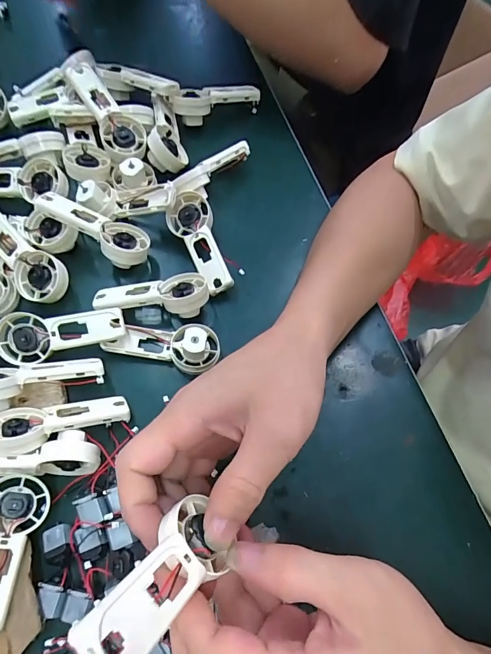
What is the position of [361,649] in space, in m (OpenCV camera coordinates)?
(0.046, 0.129, 0.130)

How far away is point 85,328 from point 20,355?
5.4 cm

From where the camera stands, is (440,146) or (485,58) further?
(485,58)

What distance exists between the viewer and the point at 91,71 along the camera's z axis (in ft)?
1.31

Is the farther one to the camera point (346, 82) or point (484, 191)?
point (346, 82)

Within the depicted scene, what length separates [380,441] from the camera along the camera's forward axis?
29.3 centimetres

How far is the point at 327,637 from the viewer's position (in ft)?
0.45

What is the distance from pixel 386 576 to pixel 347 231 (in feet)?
0.74

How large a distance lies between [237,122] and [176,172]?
101 millimetres

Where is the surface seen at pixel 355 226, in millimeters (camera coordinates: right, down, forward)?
(80, -68, 290)

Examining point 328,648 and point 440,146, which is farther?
point 440,146

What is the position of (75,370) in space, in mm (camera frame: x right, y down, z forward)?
(-127, 36, 286)

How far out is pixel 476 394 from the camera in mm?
364

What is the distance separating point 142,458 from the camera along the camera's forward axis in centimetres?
17.1

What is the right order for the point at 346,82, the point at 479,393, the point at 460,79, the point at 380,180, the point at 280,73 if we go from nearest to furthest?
the point at 380,180
the point at 479,393
the point at 346,82
the point at 280,73
the point at 460,79

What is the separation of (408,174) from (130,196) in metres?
0.23

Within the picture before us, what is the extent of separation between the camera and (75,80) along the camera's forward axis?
386 millimetres

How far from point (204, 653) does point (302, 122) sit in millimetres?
640

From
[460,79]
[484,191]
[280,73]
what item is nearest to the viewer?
[484,191]

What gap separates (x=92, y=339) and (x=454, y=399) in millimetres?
351

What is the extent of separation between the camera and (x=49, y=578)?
228 millimetres

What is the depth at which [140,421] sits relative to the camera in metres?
0.28

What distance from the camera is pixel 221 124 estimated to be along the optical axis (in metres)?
0.45
